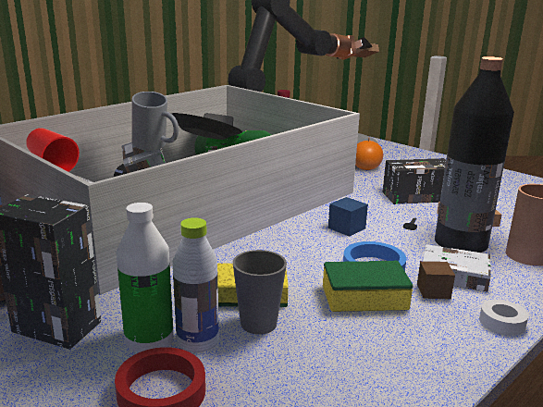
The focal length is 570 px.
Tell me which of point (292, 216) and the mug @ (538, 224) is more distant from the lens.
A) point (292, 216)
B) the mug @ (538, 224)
A) point (292, 216)
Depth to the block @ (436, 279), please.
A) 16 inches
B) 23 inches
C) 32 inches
C) 32 inches
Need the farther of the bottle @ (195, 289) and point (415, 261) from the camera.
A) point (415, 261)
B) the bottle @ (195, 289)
A) point (415, 261)
